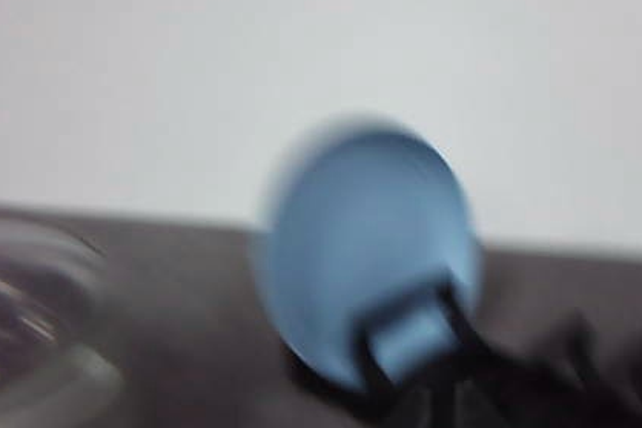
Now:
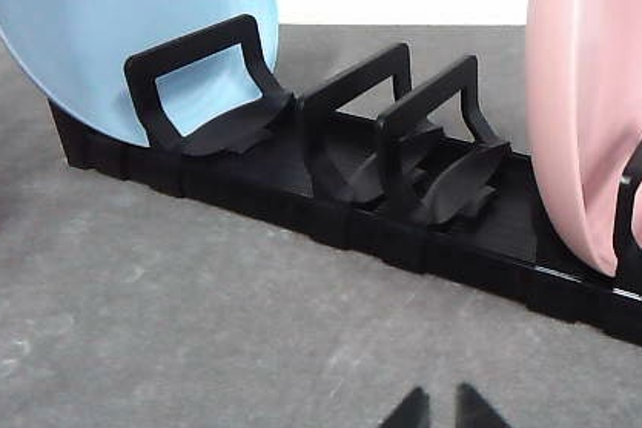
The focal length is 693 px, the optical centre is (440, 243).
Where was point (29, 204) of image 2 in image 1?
[258, 427]
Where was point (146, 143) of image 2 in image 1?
[357, 385]
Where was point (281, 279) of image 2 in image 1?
out of view
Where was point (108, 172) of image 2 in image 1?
[321, 400]
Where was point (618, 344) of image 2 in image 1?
out of view
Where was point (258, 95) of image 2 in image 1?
[449, 336]
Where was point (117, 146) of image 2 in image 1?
[333, 383]
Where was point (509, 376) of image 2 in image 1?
out of view
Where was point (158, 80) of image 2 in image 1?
[373, 331]
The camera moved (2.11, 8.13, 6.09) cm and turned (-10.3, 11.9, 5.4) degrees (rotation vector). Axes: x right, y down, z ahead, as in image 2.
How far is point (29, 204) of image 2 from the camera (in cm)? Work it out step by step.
Same point in image 1: (258, 427)
Lens distortion: small
With the camera's turn undone = (258, 427) rotated by (10.3, -11.9, -5.4) degrees = (116, 331)
Shift in y = 331 - 204 = 127 px
Pixels from centre = 331 - 243 = 88 px
Depth = (focal length * move down - pixels from centre * move ahead) / shift = (693 * 8.13 - 88 * 6.09) / 127 = (5634.09 - 535.92) / 127 = 5098.17 / 127 = 40.1 cm
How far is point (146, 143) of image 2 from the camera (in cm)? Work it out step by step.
Same point in image 1: (357, 385)
Lens distortion: small
With the camera's turn undone = (357, 385) rotated by (10.3, -11.9, -5.4) degrees = (217, 276)
Shift in y = 276 - 143 = 133 px
Pixels from centre = 276 - 243 = 33 px
Depth = (focal length * move down - pixels from centre * move ahead) / shift = (693 * 8.13 - 33 * 6.09) / 133 = (5634.09 - 200.97) / 133 = 5433.12 / 133 = 40.9 cm
